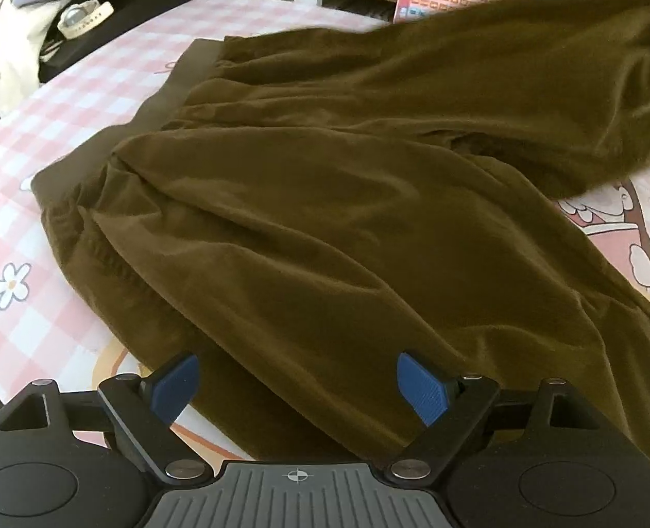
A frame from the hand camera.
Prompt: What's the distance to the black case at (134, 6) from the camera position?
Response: ~40.8 centimetres

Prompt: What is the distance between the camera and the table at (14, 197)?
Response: ~23.7 centimetres

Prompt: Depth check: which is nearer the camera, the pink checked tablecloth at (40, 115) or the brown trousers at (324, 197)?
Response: the brown trousers

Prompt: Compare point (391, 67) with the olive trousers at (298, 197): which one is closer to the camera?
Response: the olive trousers at (298, 197)

